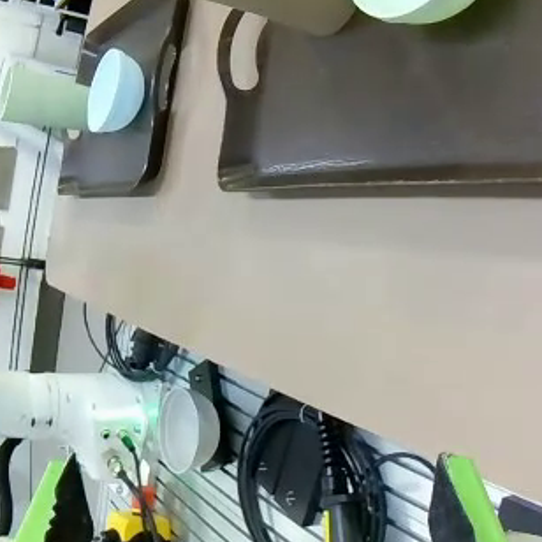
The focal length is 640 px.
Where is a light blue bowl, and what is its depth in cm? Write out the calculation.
Location: (118, 90)
Endpoints: (109, 131), (124, 53)
Size in pixels = sqrt((124 - 109)**2 + (131 - 53)**2) = 79 px
Real size ~ 10.2 cm
Distance from the camera = focal length * real size / size in pixels = 640 * 10.2 / 79 = 82.6 cm
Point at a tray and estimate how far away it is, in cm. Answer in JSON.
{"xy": [516, 90], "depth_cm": 33.7}
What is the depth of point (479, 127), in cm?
36.0
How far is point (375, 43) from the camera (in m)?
0.443
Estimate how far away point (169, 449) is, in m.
0.861
